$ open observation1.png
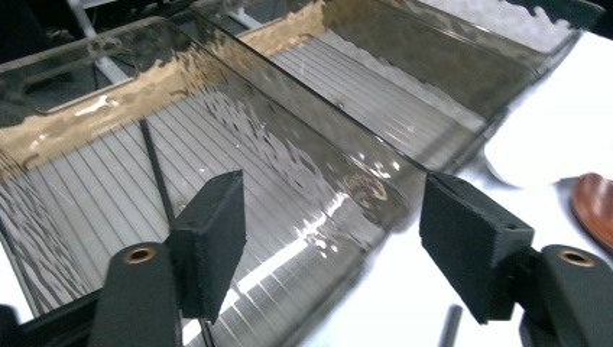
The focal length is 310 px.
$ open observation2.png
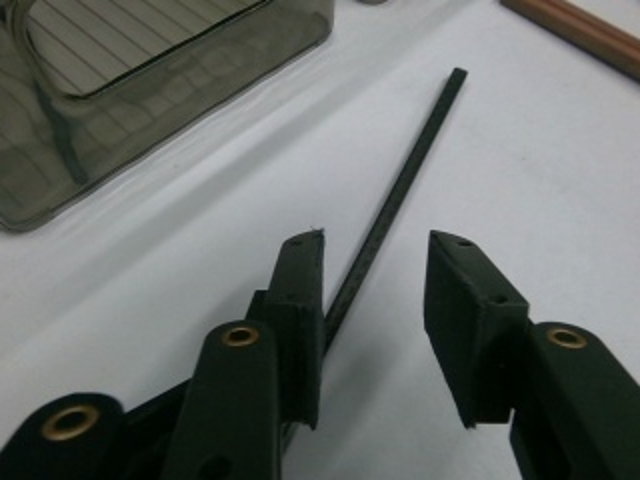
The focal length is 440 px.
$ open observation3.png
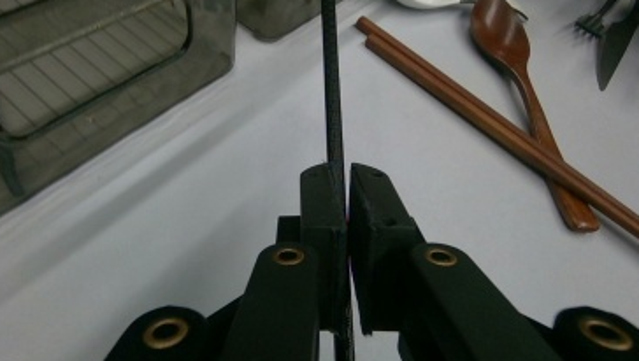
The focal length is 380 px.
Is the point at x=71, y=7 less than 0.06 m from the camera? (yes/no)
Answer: no
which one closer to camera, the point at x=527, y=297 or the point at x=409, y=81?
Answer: the point at x=527, y=297
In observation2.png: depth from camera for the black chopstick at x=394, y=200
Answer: roughly 0.150 m
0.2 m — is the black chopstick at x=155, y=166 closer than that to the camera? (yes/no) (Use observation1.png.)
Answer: no
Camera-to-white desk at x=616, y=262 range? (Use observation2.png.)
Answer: roughly 0.141 m
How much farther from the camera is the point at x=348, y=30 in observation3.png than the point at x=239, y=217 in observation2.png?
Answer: 0.109 m
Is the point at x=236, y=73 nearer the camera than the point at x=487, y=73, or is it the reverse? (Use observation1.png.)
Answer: the point at x=236, y=73
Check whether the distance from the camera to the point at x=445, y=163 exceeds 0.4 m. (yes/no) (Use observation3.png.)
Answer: no
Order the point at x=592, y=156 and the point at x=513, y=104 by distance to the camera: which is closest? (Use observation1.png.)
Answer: the point at x=513, y=104
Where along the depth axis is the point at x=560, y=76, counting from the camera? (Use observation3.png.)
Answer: roughly 0.278 m
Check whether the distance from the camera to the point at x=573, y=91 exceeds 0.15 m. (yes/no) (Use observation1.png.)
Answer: yes
